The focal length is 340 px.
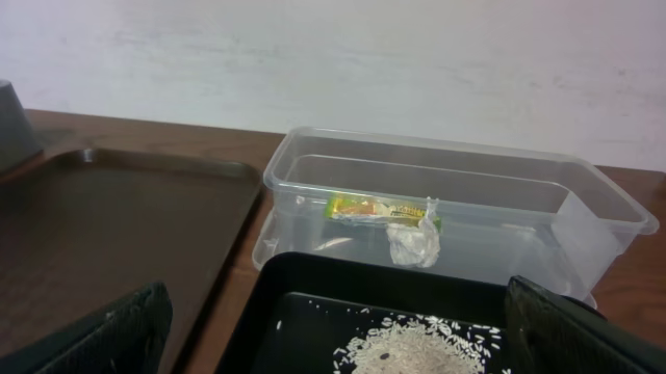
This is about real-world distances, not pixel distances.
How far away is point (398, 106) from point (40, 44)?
2.047 feet

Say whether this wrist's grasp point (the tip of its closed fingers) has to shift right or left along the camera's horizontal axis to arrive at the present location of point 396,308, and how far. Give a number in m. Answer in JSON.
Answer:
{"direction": "right", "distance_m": 0.057}

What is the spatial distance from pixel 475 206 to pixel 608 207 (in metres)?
0.132

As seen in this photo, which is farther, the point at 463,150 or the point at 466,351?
the point at 463,150

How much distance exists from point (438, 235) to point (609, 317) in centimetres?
17.3

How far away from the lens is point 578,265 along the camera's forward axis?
0.301 metres

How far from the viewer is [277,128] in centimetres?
60.9

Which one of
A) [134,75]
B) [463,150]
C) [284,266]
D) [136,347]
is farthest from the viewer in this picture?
[134,75]

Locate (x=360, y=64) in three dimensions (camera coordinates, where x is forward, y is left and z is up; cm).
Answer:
(53.7, -4.9, 19.2)

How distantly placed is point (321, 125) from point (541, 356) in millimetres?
548

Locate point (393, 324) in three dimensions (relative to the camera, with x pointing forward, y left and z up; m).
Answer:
(0.276, -0.052, -0.114)

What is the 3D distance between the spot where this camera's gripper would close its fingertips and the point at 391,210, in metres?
0.186

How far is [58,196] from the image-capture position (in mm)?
401

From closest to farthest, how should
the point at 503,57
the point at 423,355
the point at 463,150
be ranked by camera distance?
the point at 423,355, the point at 463,150, the point at 503,57

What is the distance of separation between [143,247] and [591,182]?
0.446 meters

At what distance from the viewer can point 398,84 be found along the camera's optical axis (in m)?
0.547

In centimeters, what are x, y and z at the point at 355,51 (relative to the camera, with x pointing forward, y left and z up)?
(52.8, -4.0, 21.0)

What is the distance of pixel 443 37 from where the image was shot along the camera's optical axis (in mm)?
503

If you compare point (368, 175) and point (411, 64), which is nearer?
point (368, 175)

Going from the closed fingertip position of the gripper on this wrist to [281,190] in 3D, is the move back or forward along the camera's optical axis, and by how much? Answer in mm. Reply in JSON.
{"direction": "forward", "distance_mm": 184}

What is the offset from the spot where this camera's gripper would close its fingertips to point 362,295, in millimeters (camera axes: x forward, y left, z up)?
(194, -28, -59)

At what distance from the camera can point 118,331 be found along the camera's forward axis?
0.243 feet

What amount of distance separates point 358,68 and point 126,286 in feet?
1.421

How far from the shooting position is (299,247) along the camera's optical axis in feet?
1.016

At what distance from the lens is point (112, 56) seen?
575 millimetres

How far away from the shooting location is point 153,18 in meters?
0.536

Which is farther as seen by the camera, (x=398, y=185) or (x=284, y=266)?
(x=398, y=185)
